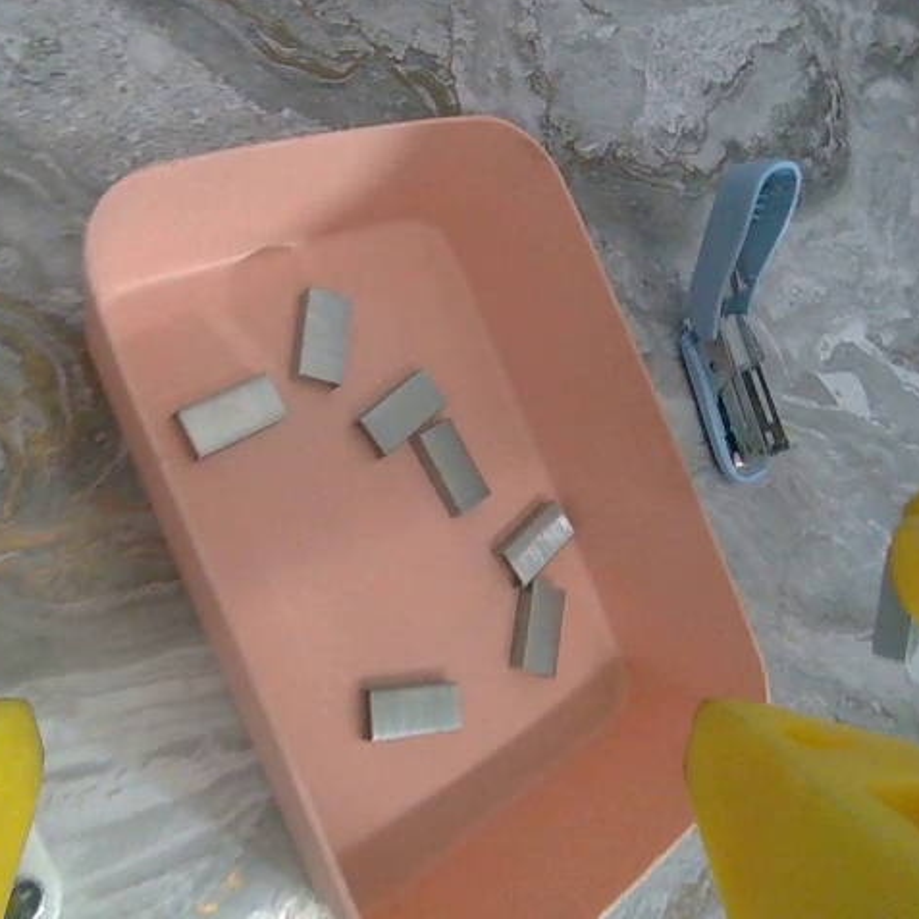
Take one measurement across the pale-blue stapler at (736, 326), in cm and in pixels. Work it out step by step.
True size: about 10.7 cm
Edge pixels: (729, 480), (745, 165)
Size in the image = sqrt((745 - 729)^2 + (480 - 165)^2) = 315 px
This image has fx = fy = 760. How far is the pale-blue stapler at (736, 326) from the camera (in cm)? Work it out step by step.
Distance = focal length * true size / size in the image = 760 * 10.7 / 315 = 25.8 cm
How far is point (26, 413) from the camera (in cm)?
17.0
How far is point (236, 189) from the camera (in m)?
0.171
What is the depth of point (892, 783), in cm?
6.8
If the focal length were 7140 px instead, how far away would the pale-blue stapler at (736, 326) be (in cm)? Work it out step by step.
Distance = focal length * true size / size in the image = 7140 * 10.7 / 315 = 242.5 cm
